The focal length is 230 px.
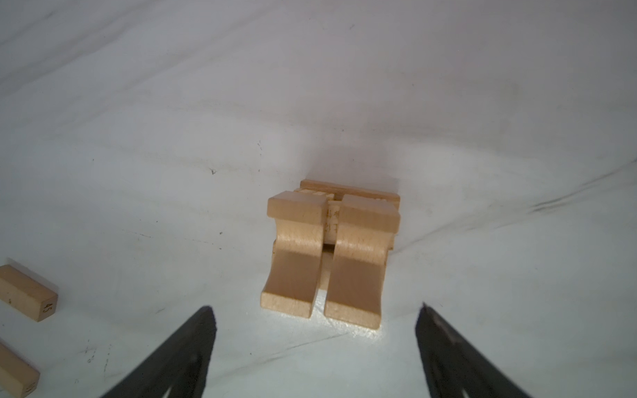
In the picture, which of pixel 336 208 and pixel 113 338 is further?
pixel 113 338

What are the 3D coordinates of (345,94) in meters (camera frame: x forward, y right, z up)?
(0.178, 0.020, 0.076)

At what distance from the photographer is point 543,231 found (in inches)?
6.74

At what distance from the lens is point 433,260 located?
7.36 inches

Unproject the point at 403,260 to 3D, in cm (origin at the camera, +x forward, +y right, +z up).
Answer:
(19.1, 6.8, -4.6)

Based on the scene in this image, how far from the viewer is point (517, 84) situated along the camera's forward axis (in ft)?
0.523

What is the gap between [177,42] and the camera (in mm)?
193

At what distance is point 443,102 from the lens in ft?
0.551

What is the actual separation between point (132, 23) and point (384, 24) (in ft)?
0.711

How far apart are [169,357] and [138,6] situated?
10.33 inches

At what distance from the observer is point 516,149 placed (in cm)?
16.6

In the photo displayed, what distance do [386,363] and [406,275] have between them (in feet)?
0.251

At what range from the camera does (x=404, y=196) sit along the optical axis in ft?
0.599

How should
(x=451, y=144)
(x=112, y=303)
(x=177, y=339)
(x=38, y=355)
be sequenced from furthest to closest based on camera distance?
(x=38, y=355) → (x=112, y=303) → (x=451, y=144) → (x=177, y=339)

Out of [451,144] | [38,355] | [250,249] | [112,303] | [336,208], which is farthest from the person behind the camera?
[38,355]

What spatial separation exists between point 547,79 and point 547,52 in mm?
16

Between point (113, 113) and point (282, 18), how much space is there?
7.04 inches

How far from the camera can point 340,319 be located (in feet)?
0.425

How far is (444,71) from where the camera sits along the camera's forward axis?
16.5 centimetres

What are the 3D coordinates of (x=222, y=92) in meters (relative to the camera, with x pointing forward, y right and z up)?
(0.193, -0.082, 0.085)

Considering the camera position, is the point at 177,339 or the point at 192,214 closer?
the point at 177,339

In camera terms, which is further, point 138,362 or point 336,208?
point 138,362

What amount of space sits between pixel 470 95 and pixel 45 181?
404 millimetres
